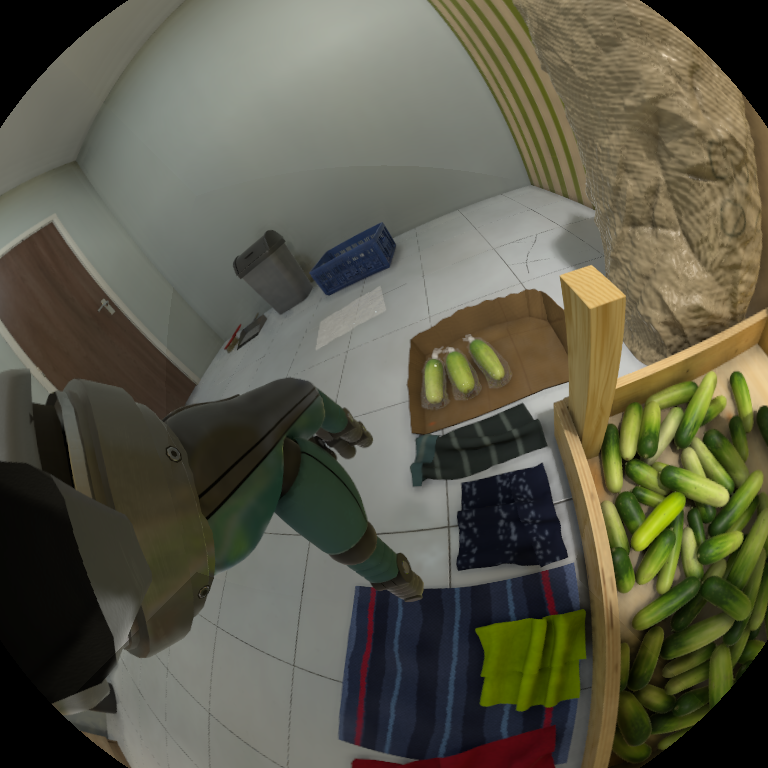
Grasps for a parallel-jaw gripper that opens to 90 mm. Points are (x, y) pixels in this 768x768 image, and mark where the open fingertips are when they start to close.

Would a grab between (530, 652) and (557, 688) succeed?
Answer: No

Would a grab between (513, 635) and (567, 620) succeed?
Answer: No

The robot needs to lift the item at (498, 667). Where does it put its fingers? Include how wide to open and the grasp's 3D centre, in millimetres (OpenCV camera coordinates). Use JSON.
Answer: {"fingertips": [[515, 676], [571, 664]], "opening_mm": 76, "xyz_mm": [205, 368, 173]}

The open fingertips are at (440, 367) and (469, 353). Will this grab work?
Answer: No

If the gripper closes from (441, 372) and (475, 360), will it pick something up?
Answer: No

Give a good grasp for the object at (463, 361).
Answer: [[450, 381], [475, 370]]

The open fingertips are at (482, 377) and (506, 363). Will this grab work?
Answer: Yes

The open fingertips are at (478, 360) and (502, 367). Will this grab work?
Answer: No

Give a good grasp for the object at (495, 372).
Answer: [[478, 371], [501, 356]]

